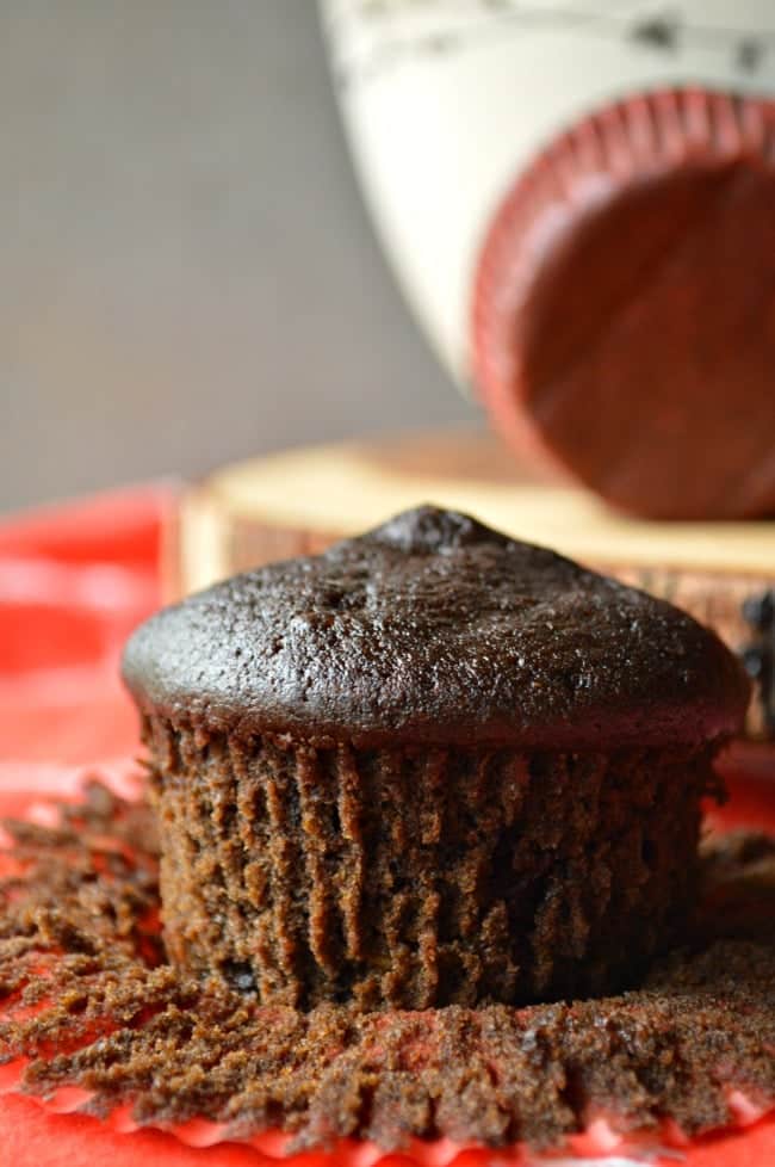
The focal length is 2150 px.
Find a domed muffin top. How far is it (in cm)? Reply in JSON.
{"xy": [434, 650], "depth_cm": 24.4}
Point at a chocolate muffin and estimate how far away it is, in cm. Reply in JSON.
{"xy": [429, 770], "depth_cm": 24.3}
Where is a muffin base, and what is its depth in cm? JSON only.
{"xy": [421, 866], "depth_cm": 24.7}
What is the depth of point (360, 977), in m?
0.252
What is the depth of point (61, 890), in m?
0.279
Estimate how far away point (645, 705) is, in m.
0.247
